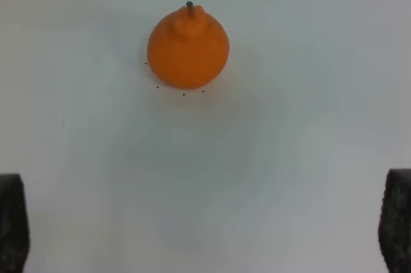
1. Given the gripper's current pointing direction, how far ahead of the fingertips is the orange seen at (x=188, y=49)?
About 333 millimeters along the axis.
